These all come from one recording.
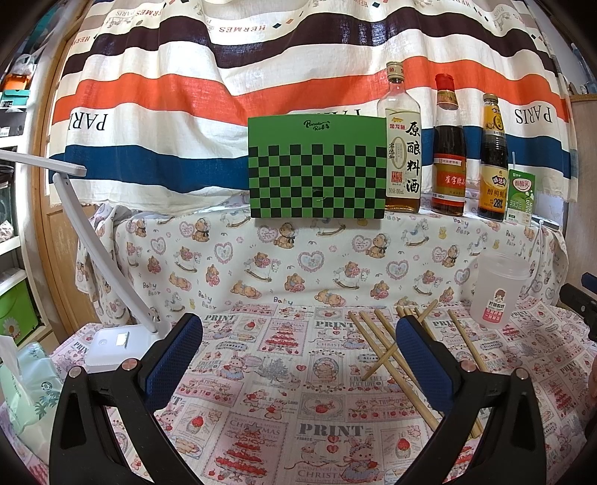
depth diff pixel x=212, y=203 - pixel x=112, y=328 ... 0.128m
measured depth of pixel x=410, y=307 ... 0.330m
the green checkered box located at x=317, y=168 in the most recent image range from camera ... 0.264m
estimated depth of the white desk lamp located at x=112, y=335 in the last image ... 0.217m
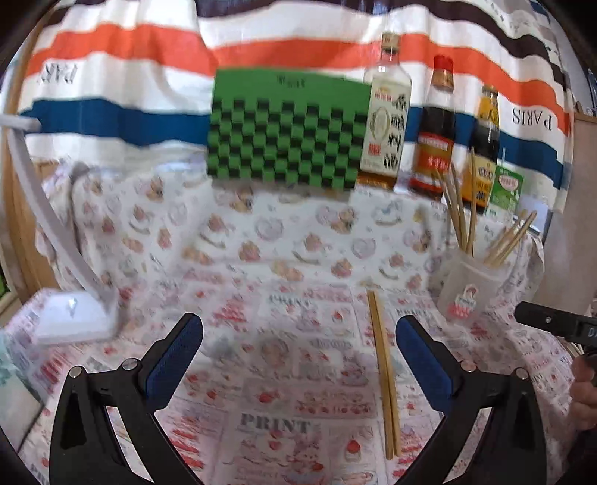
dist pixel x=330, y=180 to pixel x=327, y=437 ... 0.251m
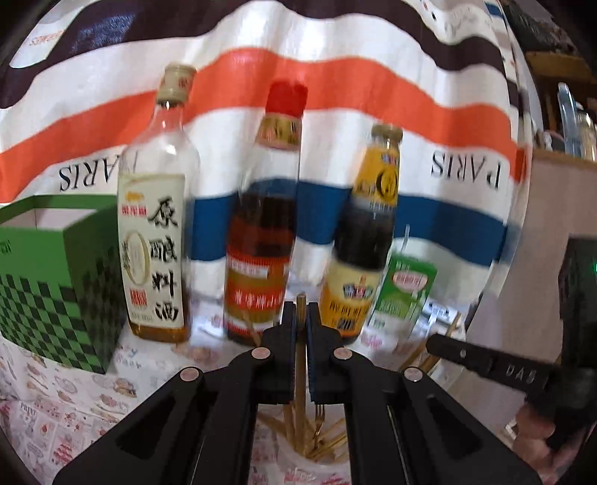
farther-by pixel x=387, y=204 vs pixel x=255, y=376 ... 0.131m
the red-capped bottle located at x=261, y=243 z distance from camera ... 0.191m
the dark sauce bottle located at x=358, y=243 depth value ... 0.214m
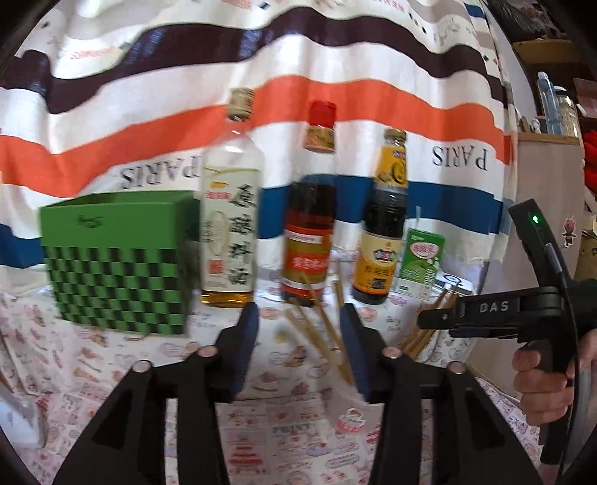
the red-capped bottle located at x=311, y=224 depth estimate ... 0.262m
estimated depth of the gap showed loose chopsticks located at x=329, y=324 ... 0.260m
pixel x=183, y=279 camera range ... 0.203m
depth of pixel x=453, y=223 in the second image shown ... 0.251m
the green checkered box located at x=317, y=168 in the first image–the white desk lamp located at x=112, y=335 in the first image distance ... 0.351m
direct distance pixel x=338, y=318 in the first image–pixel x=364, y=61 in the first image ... 0.456m
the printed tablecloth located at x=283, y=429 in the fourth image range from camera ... 0.234m
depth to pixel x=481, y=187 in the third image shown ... 0.198m
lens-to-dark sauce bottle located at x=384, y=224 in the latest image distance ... 0.279m
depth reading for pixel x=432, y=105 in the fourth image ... 0.285m
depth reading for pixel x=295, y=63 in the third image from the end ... 0.276m
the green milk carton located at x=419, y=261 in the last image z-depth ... 0.329m
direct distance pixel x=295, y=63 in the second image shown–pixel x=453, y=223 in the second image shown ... 0.336m
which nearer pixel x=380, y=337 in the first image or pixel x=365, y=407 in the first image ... pixel x=365, y=407 in the first image
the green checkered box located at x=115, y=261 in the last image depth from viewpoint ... 0.159m
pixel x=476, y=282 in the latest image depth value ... 0.376m
